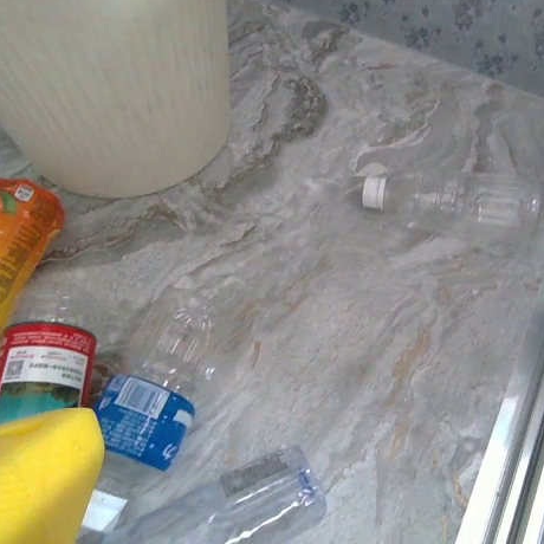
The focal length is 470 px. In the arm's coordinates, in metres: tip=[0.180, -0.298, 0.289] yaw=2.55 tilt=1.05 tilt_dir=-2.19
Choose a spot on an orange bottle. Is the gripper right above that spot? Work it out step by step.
Orange bottle: pixel (18, 218)
Going straight down, the gripper lands at: (311, 533)
Error right in the image: about -0.247 m
Error up in the image: about 0.216 m
Image right, in the arm's axes = (cos(yaw), sin(yaw)) = (cos(2.55), sin(2.55)) = (-0.830, 0.558)
Image up, in the arm's axes = (-sin(yaw), cos(yaw)) = (-0.558, -0.830)
Move = error right * image right + error up * image up = -0.247 * (-0.830, 0.558) + 0.216 * (-0.558, -0.830) = (0.084, -0.317) m
Target = tip + move = (0.180, -0.298) + (0.084, -0.317) = (0.264, -0.615) m
Distance to move = sqrt(0.084^2 + (-0.317)^2) = 0.328 m
Lined up (within 0.02 m)? 0.328 >= 0.02, so no
